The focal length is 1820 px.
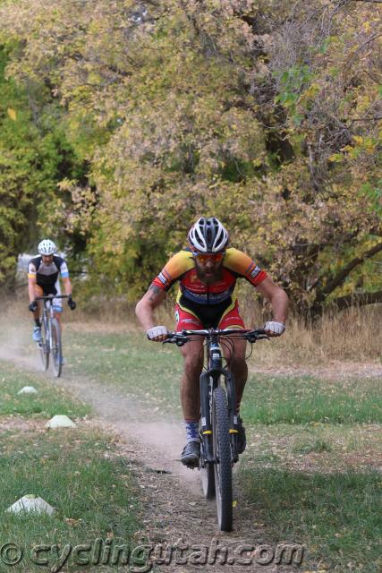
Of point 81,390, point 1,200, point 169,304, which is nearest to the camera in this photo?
point 81,390

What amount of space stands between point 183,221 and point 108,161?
283 centimetres

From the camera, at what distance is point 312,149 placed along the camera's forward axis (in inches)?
1176

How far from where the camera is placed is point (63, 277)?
93.9 feet

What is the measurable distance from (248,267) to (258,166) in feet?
70.3

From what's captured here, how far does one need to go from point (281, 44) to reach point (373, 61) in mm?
4212

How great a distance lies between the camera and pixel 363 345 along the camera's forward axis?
105 feet

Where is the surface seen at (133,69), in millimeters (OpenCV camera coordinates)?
(-1103, -4180, 35062)

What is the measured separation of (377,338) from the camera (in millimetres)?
32219

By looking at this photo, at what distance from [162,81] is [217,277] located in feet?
68.6

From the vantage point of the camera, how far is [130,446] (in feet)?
57.7

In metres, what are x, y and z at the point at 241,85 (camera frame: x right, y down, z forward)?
(0.86, -3.44, 31.16)

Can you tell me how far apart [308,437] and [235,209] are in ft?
49.2

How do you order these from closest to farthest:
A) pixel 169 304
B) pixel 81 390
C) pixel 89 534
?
1. pixel 89 534
2. pixel 81 390
3. pixel 169 304

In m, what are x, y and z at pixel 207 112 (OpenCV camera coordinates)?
(0.29, -2.94, 30.78)

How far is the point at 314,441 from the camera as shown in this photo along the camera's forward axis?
56.3ft

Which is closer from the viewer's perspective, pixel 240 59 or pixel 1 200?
pixel 240 59

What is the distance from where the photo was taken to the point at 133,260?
4897cm

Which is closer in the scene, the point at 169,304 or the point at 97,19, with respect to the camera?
the point at 97,19

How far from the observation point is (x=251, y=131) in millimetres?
30437

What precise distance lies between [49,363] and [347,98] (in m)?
16.5

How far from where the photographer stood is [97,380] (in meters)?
27.9

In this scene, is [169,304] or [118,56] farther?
[169,304]
